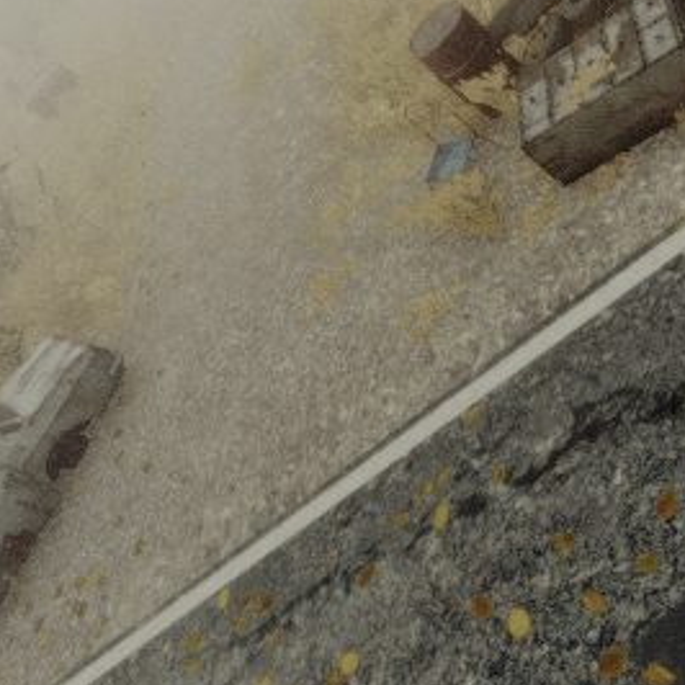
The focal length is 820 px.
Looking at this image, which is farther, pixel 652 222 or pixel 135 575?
pixel 135 575

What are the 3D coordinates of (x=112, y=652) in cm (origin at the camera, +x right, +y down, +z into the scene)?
(-156, 218, 706)

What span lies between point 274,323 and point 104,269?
207 inches

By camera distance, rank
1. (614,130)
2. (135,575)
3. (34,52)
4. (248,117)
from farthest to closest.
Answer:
(34,52) → (248,117) → (135,575) → (614,130)

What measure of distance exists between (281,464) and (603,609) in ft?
11.2

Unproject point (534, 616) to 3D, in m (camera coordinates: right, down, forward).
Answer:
(0.94, 1.27, 4.05)

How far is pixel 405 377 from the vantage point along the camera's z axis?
6.03 meters

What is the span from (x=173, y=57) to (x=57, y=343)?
28.7ft

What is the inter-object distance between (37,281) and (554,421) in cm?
971

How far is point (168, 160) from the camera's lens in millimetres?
13574

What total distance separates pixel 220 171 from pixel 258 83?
1665 millimetres

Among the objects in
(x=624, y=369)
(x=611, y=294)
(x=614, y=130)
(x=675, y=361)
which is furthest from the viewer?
(x=614, y=130)

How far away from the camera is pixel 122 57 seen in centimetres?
1997

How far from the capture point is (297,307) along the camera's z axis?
25.5 feet

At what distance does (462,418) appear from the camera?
5.15 m

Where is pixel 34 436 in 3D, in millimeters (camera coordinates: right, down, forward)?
(-2882, 813, 9312)

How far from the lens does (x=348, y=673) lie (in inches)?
192

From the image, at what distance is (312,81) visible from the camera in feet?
35.3

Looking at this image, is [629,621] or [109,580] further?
[109,580]

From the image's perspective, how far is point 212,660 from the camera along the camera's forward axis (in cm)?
598

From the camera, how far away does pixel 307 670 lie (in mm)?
5178

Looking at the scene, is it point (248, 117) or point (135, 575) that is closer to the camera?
point (135, 575)

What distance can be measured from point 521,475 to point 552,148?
2.20 m
